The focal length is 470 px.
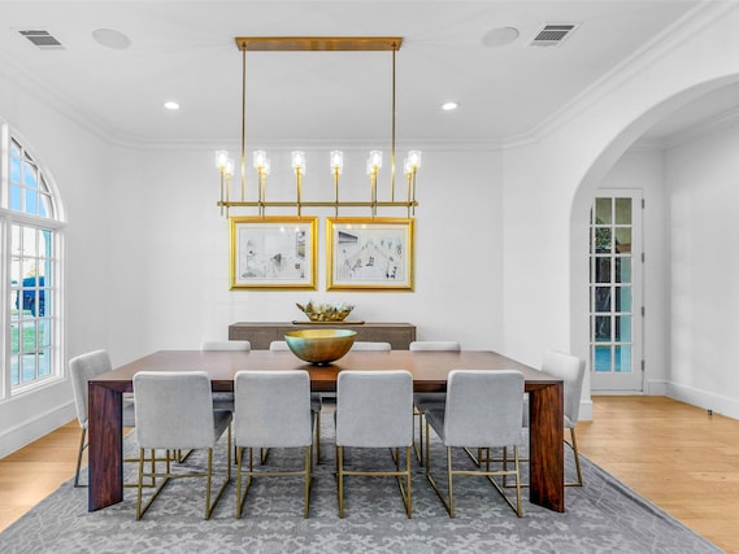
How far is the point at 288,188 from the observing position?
5.20 metres

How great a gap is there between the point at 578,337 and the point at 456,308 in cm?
132

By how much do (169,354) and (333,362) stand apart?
1.28 metres

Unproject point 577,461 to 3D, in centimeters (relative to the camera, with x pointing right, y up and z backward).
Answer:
(129, -115, -295)

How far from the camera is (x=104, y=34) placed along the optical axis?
2.92 meters

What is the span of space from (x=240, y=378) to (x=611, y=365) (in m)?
4.54

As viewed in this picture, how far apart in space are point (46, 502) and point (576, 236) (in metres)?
4.53

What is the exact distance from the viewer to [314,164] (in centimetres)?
525

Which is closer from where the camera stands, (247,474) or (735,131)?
(247,474)

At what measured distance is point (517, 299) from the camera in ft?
17.1

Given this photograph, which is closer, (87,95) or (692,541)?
(692,541)

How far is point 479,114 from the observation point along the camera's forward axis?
4489 mm

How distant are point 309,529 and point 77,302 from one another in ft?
11.1

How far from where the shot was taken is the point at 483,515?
2.57m

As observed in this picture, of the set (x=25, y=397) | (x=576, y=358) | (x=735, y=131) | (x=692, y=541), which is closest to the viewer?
(x=692, y=541)

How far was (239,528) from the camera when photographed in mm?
2384

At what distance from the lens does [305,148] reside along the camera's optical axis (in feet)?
17.1

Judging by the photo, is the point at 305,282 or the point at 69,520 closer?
the point at 69,520

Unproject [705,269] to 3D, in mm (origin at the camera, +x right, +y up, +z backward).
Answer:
(3434, 80, -4894)

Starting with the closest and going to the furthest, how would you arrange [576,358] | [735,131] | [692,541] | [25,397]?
[692,541] < [576,358] < [25,397] < [735,131]

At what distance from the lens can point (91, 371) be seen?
290cm

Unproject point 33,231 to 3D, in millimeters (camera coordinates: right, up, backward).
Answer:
(-2910, 394, -3914)

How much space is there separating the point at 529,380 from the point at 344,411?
103 cm
